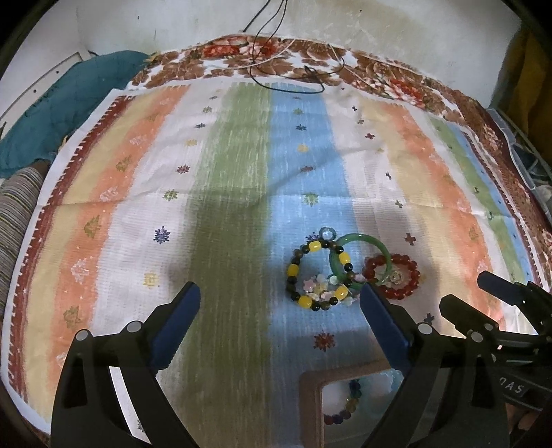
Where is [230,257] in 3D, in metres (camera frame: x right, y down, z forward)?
(-0.055, 0.033, 0.229)

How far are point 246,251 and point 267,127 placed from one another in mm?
243

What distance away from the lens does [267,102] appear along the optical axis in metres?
0.407

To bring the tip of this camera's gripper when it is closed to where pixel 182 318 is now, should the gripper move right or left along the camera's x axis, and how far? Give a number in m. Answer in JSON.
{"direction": "left", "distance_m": 0.046}

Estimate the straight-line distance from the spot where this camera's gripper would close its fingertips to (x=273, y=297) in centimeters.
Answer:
8.9

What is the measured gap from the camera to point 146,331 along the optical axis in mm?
64

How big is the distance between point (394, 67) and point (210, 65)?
2.331ft

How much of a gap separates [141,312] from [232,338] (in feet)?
0.342

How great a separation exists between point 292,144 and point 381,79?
21.89 inches

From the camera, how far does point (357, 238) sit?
25.4cm

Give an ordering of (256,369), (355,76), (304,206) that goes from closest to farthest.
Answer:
1. (256,369)
2. (304,206)
3. (355,76)

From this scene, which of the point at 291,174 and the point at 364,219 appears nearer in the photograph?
the point at 364,219

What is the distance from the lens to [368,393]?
15.8 centimetres

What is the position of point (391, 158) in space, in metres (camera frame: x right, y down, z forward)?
(0.212, -0.132, 0.348)

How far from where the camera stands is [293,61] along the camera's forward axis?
547 millimetres

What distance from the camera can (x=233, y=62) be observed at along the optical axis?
51.8 centimetres

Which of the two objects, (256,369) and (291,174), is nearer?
(256,369)

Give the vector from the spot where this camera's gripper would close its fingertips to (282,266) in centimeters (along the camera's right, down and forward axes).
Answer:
(0.3, 0.8, 10.0)

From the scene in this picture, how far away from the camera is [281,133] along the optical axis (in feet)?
1.154

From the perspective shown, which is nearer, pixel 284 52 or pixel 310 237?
pixel 310 237

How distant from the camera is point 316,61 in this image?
0.553 metres

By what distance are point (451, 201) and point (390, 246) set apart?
214 millimetres

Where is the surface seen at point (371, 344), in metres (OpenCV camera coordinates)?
(0.100, 0.127, 0.191)

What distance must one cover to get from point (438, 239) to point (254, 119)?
0.387 m

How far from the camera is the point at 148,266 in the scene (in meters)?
0.209

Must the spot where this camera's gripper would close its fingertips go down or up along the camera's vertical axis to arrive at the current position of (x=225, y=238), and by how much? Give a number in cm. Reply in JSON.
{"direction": "up", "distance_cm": 2.2}

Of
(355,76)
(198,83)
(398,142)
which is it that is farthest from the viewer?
(355,76)
